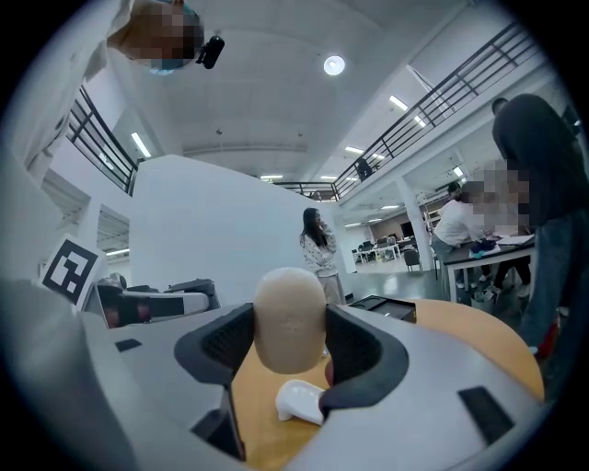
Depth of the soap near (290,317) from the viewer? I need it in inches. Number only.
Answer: 3.3
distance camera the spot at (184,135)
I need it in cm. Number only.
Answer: 304.5
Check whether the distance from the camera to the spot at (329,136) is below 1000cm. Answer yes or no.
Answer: Yes.
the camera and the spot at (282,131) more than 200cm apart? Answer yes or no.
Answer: Yes.
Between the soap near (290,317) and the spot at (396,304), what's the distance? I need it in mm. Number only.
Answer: 650
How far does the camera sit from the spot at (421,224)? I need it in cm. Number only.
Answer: 231.9
